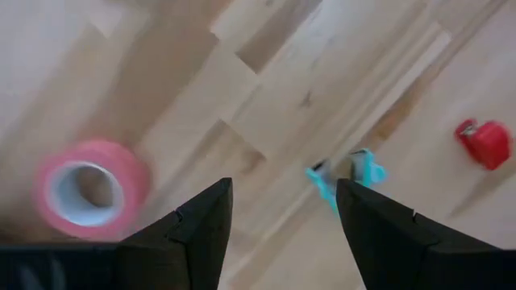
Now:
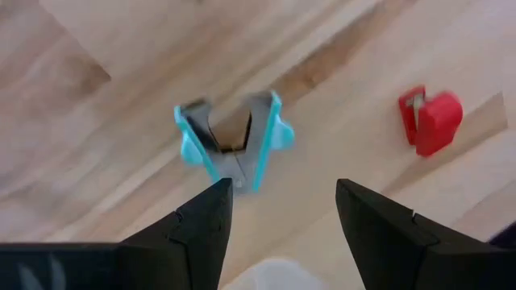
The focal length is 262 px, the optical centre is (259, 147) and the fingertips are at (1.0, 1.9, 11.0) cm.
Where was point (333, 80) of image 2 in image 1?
[400, 130]
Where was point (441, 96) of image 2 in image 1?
[486, 124]
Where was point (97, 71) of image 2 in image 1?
[258, 156]
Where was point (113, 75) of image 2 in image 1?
[267, 156]
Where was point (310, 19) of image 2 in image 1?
[376, 97]
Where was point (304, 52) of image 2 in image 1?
[376, 117]
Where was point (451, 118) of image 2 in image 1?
[500, 137]
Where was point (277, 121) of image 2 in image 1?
[372, 164]
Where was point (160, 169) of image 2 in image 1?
[297, 209]
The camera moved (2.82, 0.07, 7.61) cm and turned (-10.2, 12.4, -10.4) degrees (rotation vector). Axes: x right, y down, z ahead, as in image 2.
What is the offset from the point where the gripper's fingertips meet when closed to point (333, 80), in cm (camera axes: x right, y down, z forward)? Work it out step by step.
Same point in image 1: (400, 130)
Lens distortion: small
With the camera's turn undone = (400, 130) rotated by (10.2, -12.4, 10.4) degrees = (340, 105)
Parallax in y = 105 - 80 = 25 px
Pixels from centre = 105 - 147 = -42 px
Depth = (focal length × move down - pixels from centre × move ahead) / parallax = (262 × 0.07 - (-42) × 7.61) / 25 = (18.34 - (-319.62)) / 25 = 337.96 / 25 = 13.5 cm
Right of the camera = (x - centre x) × depth / focal length = (333 - 259) × 13.5 / 262 = 3.8 cm
Down from the camera = (y - centre y) × depth / focal length = (80 - 147) × 13.5 / 262 = -3.5 cm
Offset = (right, down, depth) - fingertips = (3.8, -3.5, 13.5) - (1.0, 1.9, 11.0) = (2.8, -5.4, 2.5) cm
If I closed now, would that point be between the fingertips? no
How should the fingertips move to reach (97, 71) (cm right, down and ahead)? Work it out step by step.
Same point in image 1: (258, 156)
Lens distortion: small
With the camera's turn undone = (258, 156) rotated by (10.2, -12.4, 10.4) degrees = (203, 103)
Parallax in x = 203 - 97 = 106 px
Pixels from centre = 203 - 259 = -56 px
Depth = (focal length × move right - pixels from centre × move ahead) / parallax = (262 × 2.82 - (-56) × 7.61) / 106 = (738.84 - (-426.16)) / 106 = 1165 / 106 = 11.0 cm
Right of the camera ≈ -7.0 cm
Down from the camera ≈ -3.2 cm
Offset = (right, down, depth) - fingertips = (-7.0, -3.2, 11.0) - (1.0, 1.9, 11.0) = (-8.0, -5.1, 0.0) cm
If I closed now, would that point be between the fingertips? no
